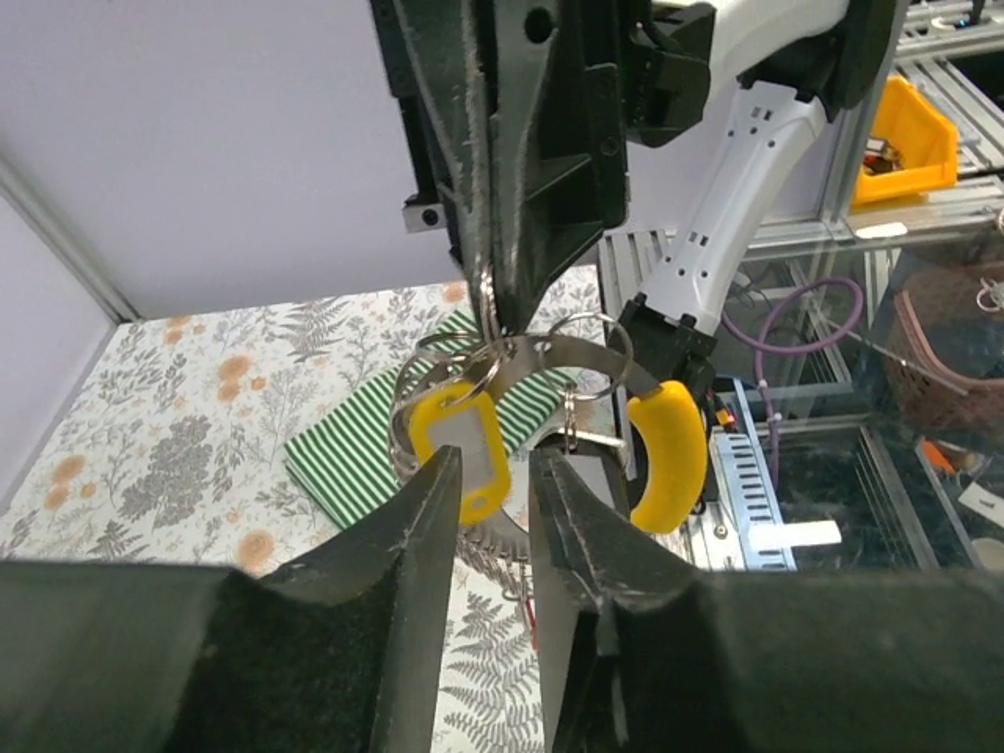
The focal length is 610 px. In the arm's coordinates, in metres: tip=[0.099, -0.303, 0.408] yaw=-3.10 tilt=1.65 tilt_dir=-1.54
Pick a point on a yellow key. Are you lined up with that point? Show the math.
Yellow key: at (441, 422)
Spot straight below the gripper: (490, 460)
Offset right in the picture ≈ -0.009 m
Offset up in the picture ≈ 0.002 m
Picture right, in the arm's axes = (cos(yaw), sin(yaw)) = (cos(-3.10), sin(-3.10)) = (-0.999, -0.042)
Picture up, in the arm's axes = (-sin(yaw), cos(yaw)) = (0.042, -0.999)
Move = offset right × picture right + offset up × picture up = -0.009 × (-0.999, -0.042) + 0.002 × (0.042, -0.999) = (0.009, -0.002) m
Target = tip + move = (0.099, -0.303) + (0.009, -0.002) = (0.108, -0.305) m
Length of the move = √(0.009² + (-0.002)²) = 0.009 m
Lined up (within 0.02 m)? 0.009 < 0.02, so yes
